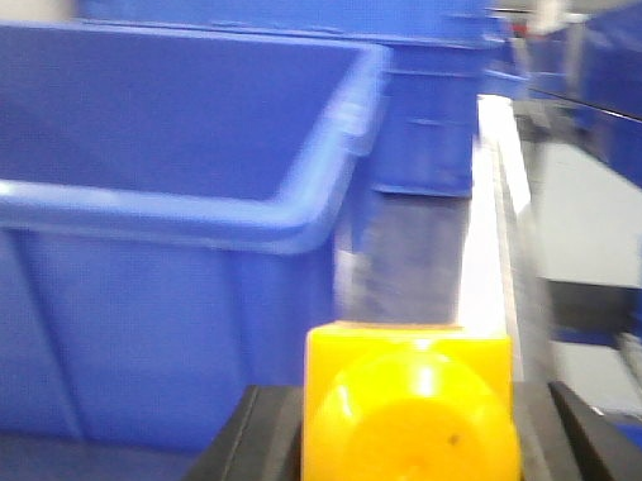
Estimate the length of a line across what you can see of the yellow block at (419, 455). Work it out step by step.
True span ≈ 2.9 cm
Endpoints: (304, 455), (518, 455)
Span in pixels = 518 − 304 = 214 px
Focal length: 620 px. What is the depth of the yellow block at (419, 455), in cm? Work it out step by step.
Distance = focal length × true span / span in pixels = 620 × 2.9 / 214 = 8.4 cm
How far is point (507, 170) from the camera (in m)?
0.713
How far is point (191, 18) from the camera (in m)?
0.613
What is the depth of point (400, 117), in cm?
64.0
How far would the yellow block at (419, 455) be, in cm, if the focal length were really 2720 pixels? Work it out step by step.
Distance = focal length × true span / span in pixels = 2720 × 2.9 / 214 = 36.9 cm
